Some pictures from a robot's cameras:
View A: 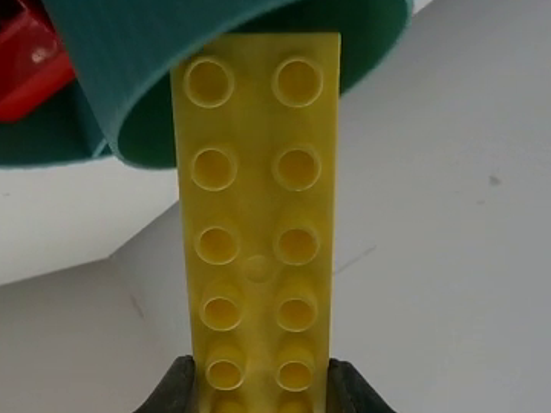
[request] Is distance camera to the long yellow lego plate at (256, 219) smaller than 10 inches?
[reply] Yep
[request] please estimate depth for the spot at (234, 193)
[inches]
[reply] 4.5 inches
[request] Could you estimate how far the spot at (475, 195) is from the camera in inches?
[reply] 19.9 inches
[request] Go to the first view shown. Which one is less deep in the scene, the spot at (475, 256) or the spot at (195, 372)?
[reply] The spot at (195, 372)
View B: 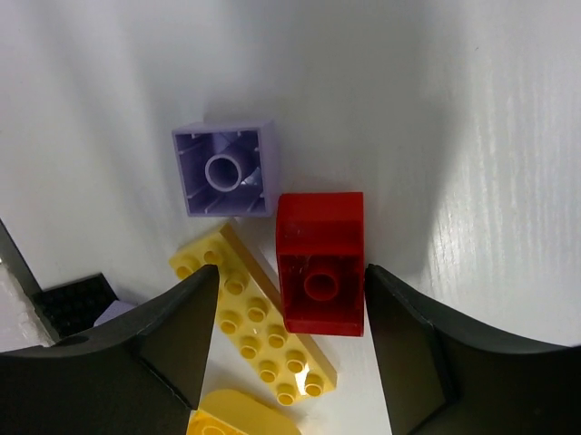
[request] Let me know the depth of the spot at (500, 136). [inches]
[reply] 4.8 inches
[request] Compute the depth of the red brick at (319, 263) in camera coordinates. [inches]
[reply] 5.3 inches
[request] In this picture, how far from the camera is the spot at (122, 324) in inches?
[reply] 3.4 inches
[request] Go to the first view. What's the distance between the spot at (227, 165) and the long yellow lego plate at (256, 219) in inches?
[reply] 0.5 inches
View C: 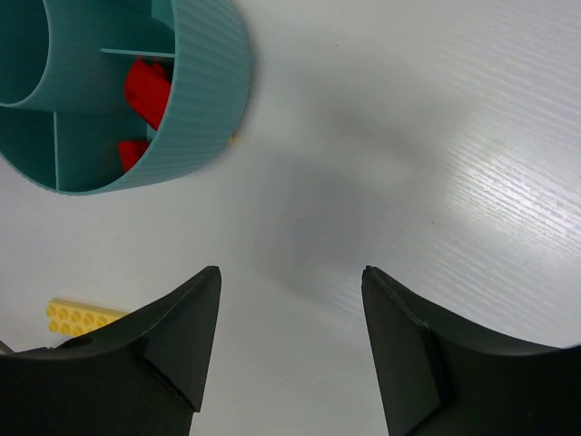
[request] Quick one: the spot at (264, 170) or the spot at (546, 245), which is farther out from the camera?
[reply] The spot at (264, 170)
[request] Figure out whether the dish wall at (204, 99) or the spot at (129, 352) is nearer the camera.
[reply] The spot at (129, 352)
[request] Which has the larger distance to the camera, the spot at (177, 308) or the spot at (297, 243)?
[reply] The spot at (297, 243)
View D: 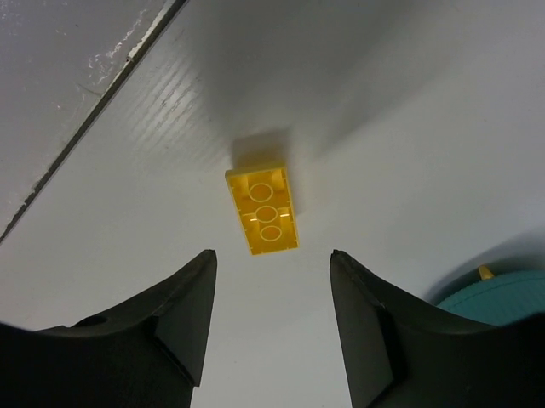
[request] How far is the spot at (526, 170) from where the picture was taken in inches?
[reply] 8.3 inches
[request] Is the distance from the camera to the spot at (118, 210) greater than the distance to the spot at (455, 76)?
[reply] Yep
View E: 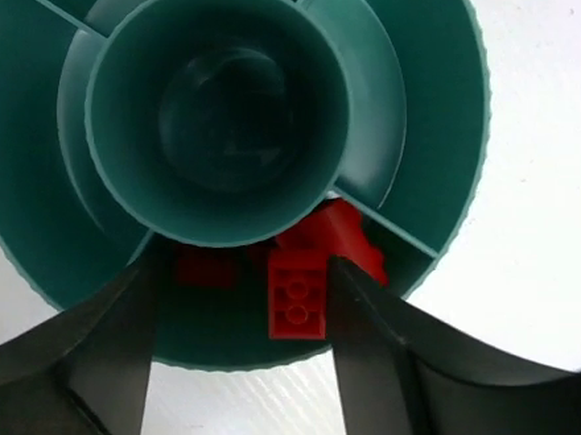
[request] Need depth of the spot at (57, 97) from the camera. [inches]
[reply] 7.8 inches
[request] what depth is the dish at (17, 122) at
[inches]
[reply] 6.5 inches
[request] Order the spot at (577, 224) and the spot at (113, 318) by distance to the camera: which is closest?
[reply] The spot at (113, 318)
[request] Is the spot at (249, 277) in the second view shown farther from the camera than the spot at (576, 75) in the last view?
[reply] Nope
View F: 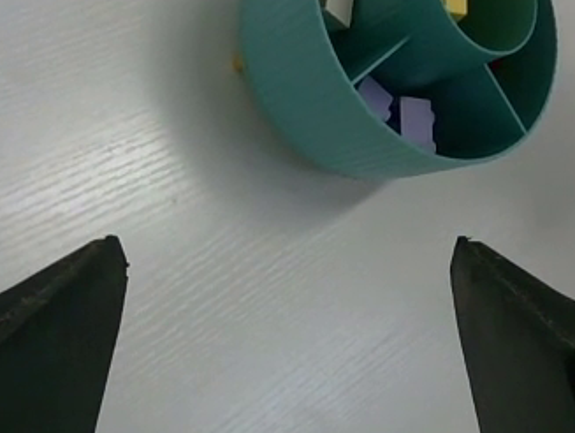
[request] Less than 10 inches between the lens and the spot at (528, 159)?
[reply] Nope
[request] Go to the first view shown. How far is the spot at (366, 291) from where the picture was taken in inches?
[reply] 23.1 inches
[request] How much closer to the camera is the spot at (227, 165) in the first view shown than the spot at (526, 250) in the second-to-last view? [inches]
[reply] 5.7 inches
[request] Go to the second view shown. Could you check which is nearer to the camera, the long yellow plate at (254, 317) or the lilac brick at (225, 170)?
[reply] The lilac brick
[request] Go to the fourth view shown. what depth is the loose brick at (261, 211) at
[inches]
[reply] 7.4 inches
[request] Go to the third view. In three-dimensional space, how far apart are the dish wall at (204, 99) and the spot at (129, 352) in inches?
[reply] 5.7 inches
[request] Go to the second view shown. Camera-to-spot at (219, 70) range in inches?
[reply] 5.1 inches
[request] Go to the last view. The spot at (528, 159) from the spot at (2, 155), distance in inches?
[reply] 12.9 inches
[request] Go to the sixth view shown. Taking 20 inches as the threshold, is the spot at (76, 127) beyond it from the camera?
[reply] Nope
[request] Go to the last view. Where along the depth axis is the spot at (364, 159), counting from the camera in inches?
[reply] 12.5 inches
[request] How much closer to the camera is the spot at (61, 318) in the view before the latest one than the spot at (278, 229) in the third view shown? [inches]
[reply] 6.4 inches
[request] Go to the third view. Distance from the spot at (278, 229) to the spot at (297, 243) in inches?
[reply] 0.7 inches
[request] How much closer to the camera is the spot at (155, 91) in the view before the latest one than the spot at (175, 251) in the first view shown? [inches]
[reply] 21.6 inches
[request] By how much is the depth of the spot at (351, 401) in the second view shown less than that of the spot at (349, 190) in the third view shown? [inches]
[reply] 2.0 inches
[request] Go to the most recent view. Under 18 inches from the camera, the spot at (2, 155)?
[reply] Yep
